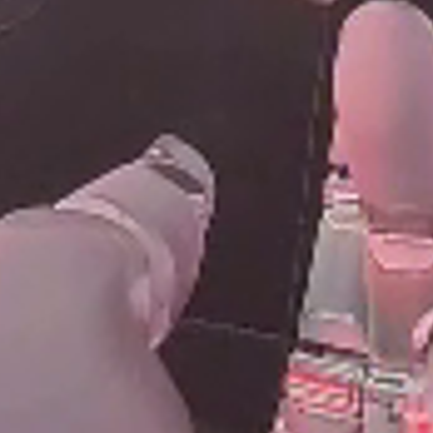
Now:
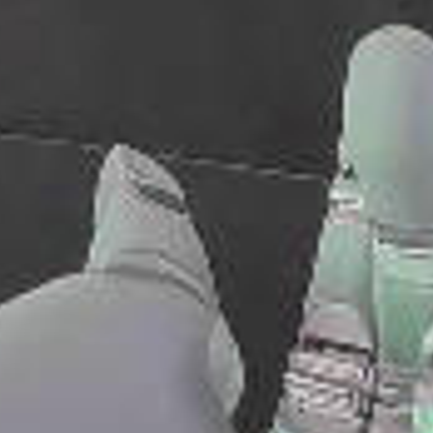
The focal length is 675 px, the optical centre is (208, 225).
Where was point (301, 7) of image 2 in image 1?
[210, 159]
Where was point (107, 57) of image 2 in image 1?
[17, 196]
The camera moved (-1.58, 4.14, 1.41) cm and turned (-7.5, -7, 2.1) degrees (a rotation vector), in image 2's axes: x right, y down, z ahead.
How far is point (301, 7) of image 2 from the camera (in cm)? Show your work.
In image 1: (210, 159)
Lens distortion: too large to triangulate
Depth by eye ≈ 91.2 cm
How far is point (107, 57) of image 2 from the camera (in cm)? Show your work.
In image 1: (17, 196)
Lens distortion: too large to triangulate
Depth by eye ≈ 95.4 cm
